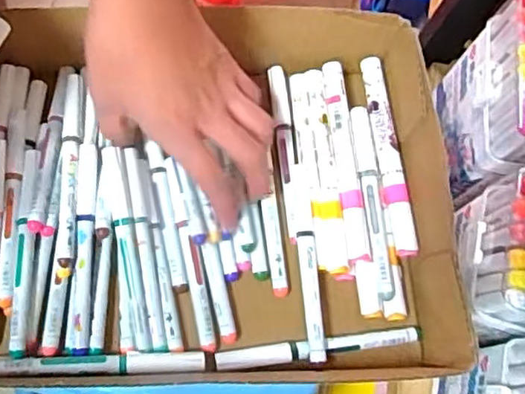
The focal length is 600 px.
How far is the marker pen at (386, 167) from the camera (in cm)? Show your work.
Edge pixels: (368, 56), (407, 256)
True size parallel to the image plane ≈ 14.4 cm
Apparent size = √((407 - 368)² + (256 - 56)²) = 204 px
Distance = focal length · true size / apparent size = 600 · 14.4 / 204 = 42.4 cm
